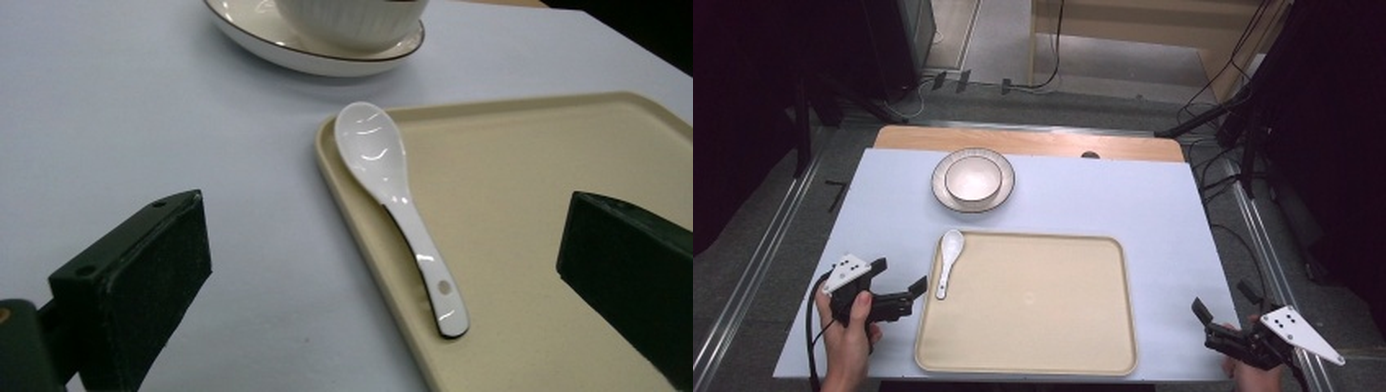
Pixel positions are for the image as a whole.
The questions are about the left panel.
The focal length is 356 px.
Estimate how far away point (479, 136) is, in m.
0.261
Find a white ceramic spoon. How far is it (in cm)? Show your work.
Position in the image: (401, 197)
Endpoints: (350, 104), (464, 332)
Span in the image = sqrt((464 - 350)**2 + (332 - 104)**2) = 255 px
Physical span ~ 13.6 cm
Distance from the camera = focal length * physical span / span in the image = 356 * 13.6 / 255 = 19.0 cm
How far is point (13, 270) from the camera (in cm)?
13.8
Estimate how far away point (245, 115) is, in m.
0.223
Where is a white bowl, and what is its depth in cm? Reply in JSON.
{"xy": [352, 17], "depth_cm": 21.7}
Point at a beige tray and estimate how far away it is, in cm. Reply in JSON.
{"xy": [530, 178], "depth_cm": 24.4}
